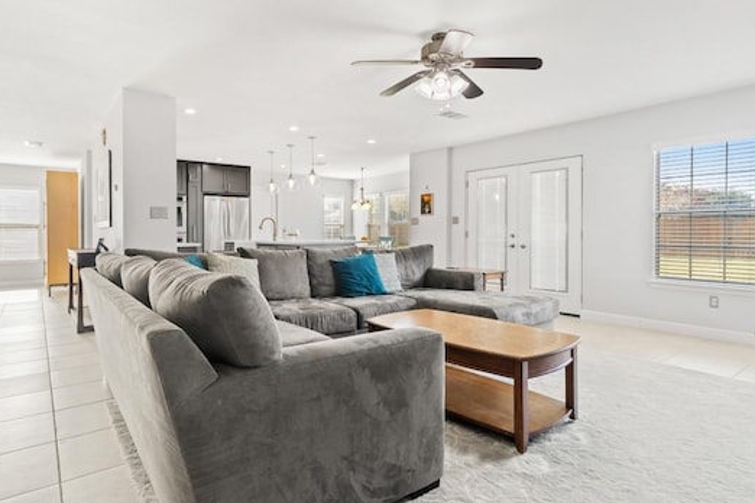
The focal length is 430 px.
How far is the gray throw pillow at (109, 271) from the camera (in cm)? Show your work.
Endpoints: (123, 254), (116, 285)
Real size ≈ 19.2 cm
Size in the image = sqrt((123 - 116)^2 + (285 - 254)^2) = 32 px
Depth = focal length * real size / size in the image = 430 * 19.2 / 32 = 258.0 cm
